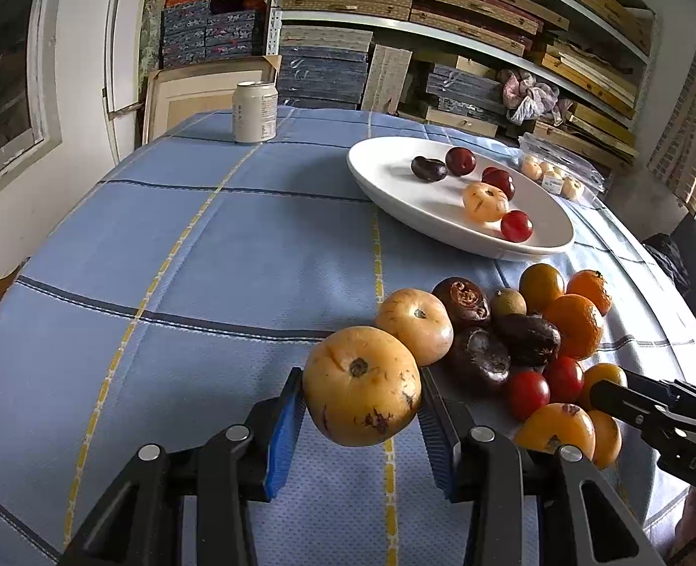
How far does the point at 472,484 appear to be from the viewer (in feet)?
0.20

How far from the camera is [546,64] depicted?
34.31 inches

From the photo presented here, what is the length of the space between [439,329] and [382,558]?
4.54 inches

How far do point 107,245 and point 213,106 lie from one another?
1.19 metres

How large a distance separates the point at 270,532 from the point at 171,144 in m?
0.47

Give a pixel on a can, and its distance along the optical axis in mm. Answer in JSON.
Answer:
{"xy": [256, 112], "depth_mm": 355}

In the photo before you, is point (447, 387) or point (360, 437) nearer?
point (360, 437)

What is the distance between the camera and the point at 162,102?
1025 millimetres

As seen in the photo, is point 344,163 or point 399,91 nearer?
point 344,163

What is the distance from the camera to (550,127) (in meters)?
1.02

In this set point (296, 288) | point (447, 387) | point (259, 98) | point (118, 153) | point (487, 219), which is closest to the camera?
point (447, 387)

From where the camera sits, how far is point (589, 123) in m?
0.98

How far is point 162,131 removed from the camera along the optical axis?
1.10 m

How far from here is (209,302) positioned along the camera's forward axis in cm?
17.8

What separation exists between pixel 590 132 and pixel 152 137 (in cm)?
206.2

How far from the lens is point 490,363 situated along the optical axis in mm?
145

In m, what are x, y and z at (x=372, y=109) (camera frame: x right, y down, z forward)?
(0.102, -0.785, 1.226)

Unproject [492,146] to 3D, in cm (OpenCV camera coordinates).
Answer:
(30.4, -29.5, 55.8)
